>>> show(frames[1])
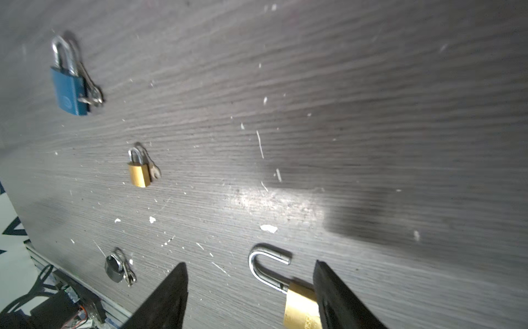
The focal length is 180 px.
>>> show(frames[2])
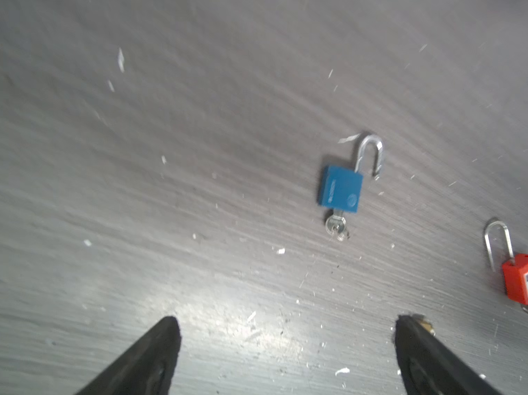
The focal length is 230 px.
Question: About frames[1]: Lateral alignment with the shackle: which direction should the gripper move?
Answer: left

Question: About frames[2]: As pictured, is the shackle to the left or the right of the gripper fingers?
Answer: right

